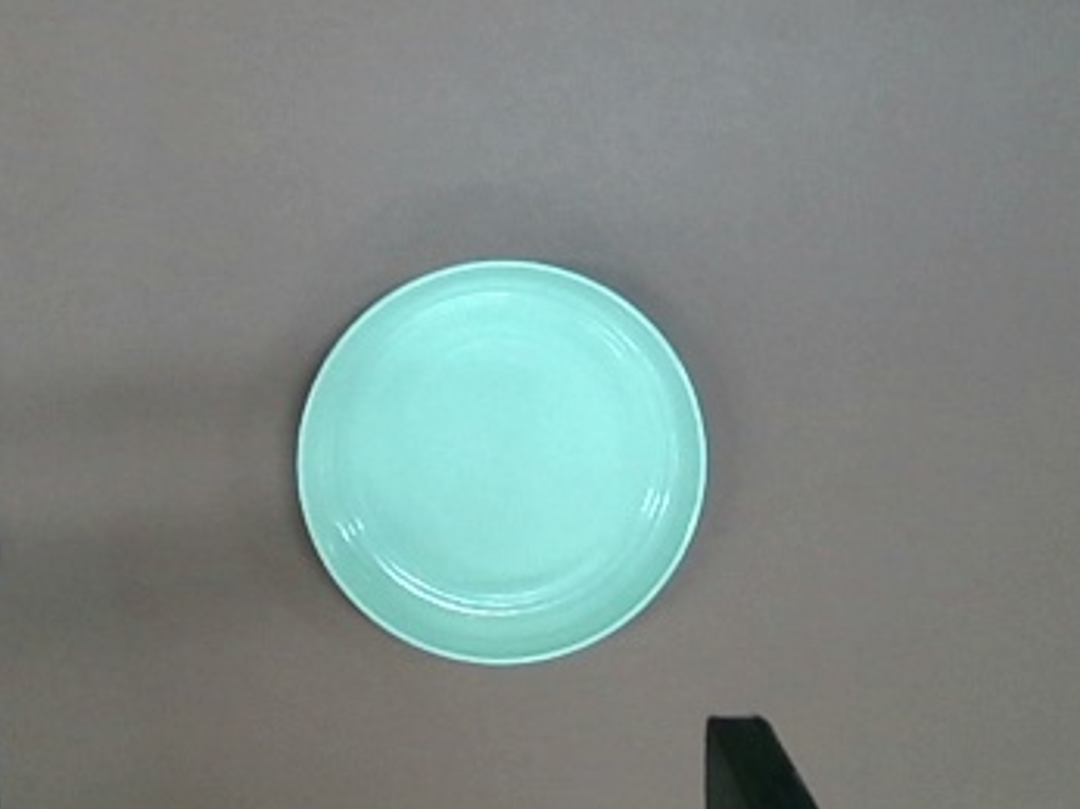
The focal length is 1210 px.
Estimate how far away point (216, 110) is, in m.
0.59
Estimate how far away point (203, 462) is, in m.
0.60
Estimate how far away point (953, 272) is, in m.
0.60
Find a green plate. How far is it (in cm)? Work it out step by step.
Position in the image: (502, 437)
Opposite edges: (300, 462), (704, 462)
Apparent span = 704 - 300 = 404 px
Real span ≈ 19.6 cm
Distance = focal length · real span / apparent span = 1210 · 19.6 / 404 = 58.7 cm
